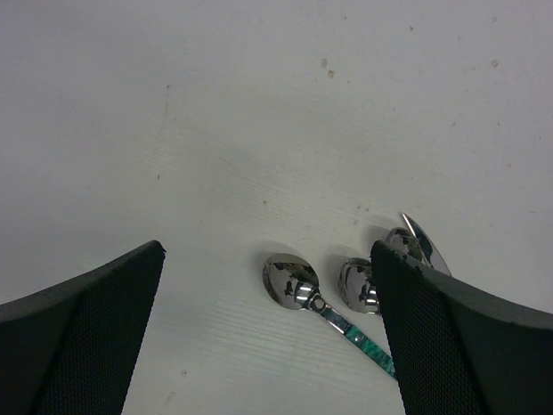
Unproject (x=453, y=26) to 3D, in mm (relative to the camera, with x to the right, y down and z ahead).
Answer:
(179, -183, 344)

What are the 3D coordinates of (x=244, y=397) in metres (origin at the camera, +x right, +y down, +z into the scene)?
(-0.027, 0.160, 0.290)

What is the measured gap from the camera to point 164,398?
278 millimetres

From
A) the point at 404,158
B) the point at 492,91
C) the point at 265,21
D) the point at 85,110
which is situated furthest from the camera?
the point at 492,91

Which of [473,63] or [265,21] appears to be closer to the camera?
[265,21]

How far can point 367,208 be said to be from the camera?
31.8cm

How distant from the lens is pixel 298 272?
0.906 ft

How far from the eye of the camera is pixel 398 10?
0.332 meters

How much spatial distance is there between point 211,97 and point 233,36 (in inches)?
2.28

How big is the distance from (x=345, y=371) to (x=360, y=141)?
20.9 centimetres

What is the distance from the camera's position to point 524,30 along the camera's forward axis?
1.182 feet

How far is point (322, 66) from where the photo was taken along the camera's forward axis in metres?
0.315

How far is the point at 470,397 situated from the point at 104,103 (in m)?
0.299

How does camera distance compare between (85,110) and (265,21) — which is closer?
(85,110)

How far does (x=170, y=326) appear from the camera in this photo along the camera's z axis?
0.921 ft

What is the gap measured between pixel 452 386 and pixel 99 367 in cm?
9.6

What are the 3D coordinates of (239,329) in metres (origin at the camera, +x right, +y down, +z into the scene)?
(-0.031, 0.102, 0.291)

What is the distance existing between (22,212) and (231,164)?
163mm

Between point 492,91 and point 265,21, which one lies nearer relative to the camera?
point 265,21

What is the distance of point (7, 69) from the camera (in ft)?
0.871

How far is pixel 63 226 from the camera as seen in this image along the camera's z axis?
0.269 metres

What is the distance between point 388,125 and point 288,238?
14.3 cm

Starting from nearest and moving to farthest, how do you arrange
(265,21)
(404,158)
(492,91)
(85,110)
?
(85,110) < (265,21) < (404,158) < (492,91)
